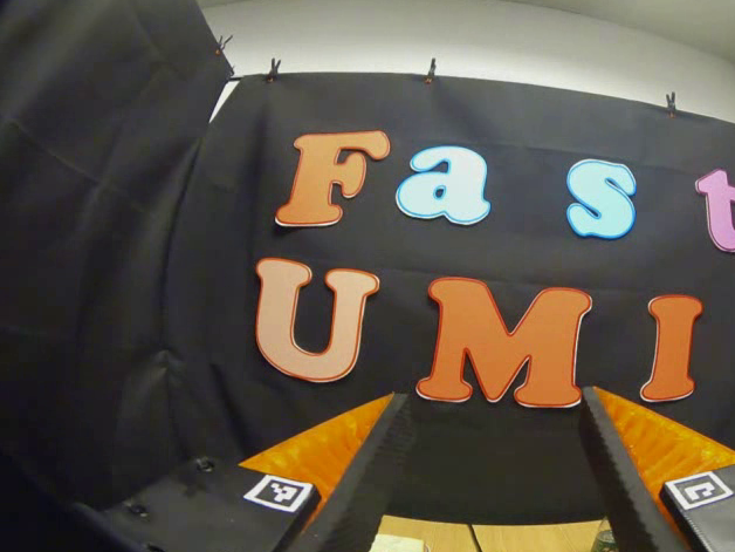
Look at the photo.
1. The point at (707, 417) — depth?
Roughly 0.62 m.
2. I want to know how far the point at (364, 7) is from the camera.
Roughly 2.36 m.
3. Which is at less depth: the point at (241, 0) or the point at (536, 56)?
The point at (536, 56).
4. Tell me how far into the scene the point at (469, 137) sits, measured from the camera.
Roughly 1.11 m.
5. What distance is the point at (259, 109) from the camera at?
Roughly 1.39 m.
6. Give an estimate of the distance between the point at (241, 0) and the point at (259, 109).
Roughly 2.70 m.
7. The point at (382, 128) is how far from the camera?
Roughly 1.21 m.
